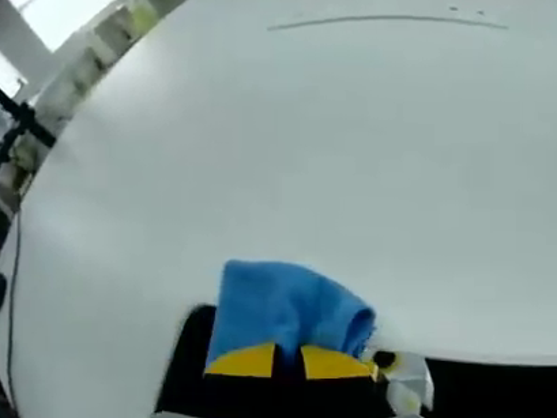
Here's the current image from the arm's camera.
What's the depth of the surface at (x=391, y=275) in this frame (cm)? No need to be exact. I'd estimate 14 centimeters.
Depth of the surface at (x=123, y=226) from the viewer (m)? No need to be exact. Estimated at 0.23 meters.
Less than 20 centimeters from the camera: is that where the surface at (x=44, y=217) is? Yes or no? No
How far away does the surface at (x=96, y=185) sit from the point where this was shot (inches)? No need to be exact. Estimated at 11 inches.
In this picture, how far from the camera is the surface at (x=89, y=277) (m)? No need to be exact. Its depth is about 0.22 meters.
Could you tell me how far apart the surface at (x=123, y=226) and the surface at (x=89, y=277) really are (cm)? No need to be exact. My estimate is 6 centimeters.
